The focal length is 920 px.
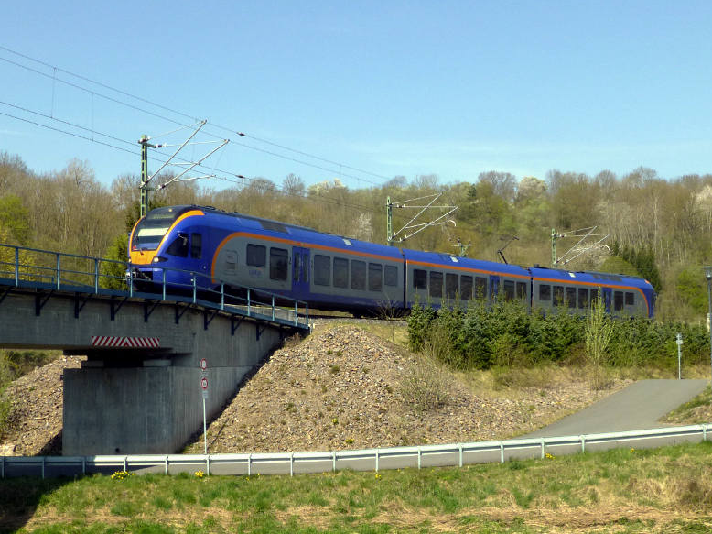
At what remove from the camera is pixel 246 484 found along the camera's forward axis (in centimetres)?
2369

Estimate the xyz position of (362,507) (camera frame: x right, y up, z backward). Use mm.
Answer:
(167, -5788, -22198)

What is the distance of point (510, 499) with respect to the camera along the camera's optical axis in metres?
22.1

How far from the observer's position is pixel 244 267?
116 feet

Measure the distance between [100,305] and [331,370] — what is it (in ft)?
31.5

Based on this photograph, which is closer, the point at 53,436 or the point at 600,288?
the point at 53,436

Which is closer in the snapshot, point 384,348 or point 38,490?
point 38,490

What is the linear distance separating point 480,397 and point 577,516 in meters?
14.4

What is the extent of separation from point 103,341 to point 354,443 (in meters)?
8.66

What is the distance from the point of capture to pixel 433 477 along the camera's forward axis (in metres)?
23.5

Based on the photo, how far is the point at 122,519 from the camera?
22231 millimetres

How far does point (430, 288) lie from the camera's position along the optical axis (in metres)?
44.5

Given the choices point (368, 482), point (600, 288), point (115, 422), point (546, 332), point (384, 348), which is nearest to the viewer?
point (368, 482)

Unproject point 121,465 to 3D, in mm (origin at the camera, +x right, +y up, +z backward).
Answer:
(-6623, -5607, -26186)

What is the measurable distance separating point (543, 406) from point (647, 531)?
16770mm

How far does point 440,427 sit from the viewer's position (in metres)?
31.8

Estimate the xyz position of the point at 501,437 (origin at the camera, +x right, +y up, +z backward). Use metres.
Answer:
(5.04, -5.87, -31.73)

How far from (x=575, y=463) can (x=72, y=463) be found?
45.1 ft

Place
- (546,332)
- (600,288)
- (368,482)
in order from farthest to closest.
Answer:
(600,288), (546,332), (368,482)

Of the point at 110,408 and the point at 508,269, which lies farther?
the point at 508,269

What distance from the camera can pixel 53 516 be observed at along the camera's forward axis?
2258cm

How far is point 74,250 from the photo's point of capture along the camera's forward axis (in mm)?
71418

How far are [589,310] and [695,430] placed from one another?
26006 millimetres
